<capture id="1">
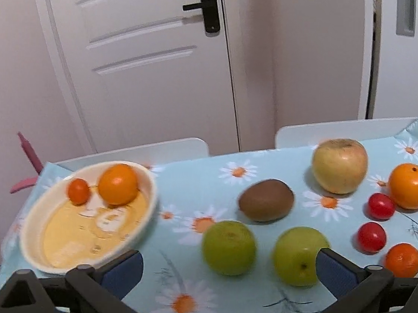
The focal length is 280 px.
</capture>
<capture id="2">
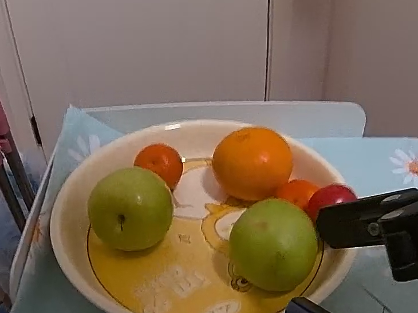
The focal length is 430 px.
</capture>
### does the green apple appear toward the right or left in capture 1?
right

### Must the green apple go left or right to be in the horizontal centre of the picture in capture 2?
right

